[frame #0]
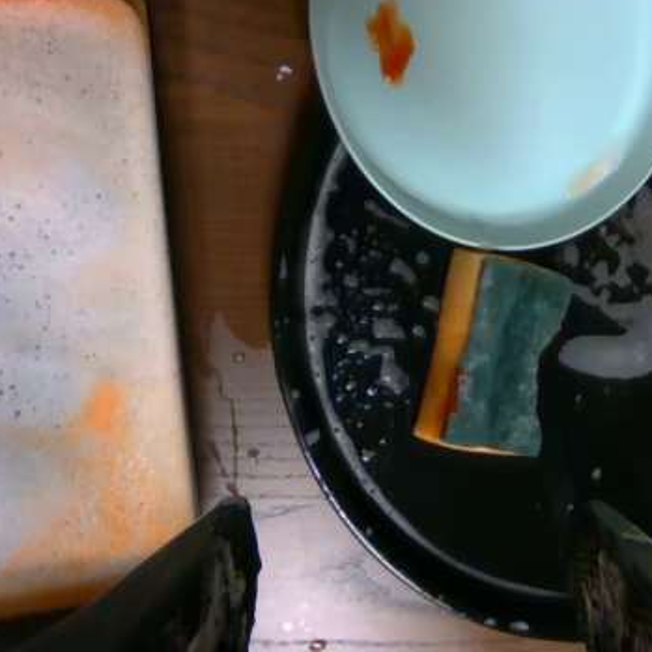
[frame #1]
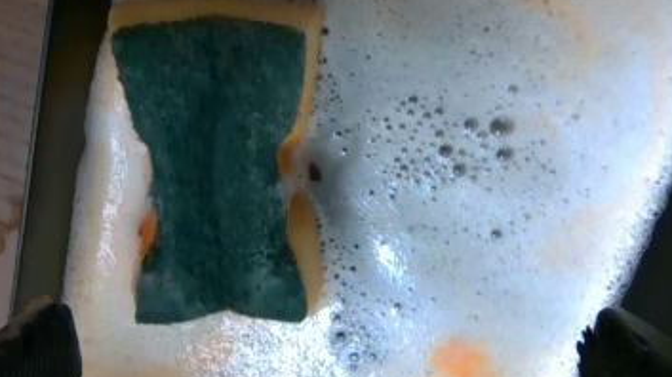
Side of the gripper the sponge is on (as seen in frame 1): left
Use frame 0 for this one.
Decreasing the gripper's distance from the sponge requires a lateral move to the right.
